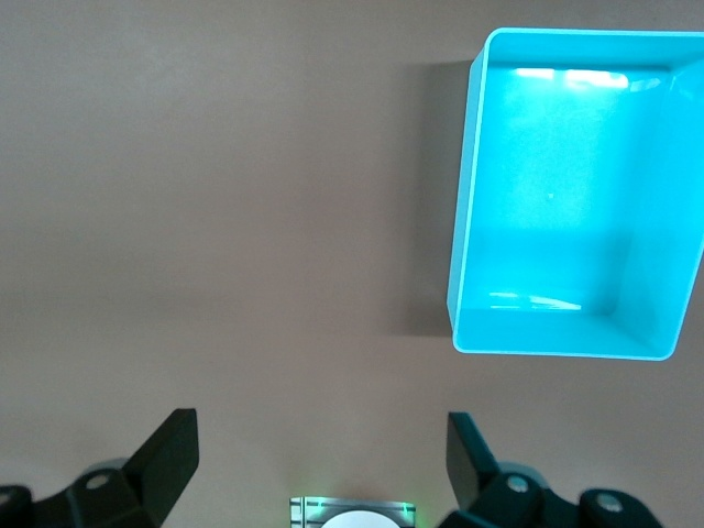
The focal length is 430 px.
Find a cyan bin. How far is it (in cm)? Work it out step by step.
Location: (462, 265)
Opposite edges: (571, 355), (585, 31)
Apparent size = √((585 - 571)² + (355 - 31)²) = 324 px
Real size ≈ 31.8 cm
Distance from the camera = focal length × real size / apparent size = 430 × 31.8 / 324 = 42.2 cm
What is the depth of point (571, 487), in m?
0.64
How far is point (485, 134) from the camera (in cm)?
49.4
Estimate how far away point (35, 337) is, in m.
0.59
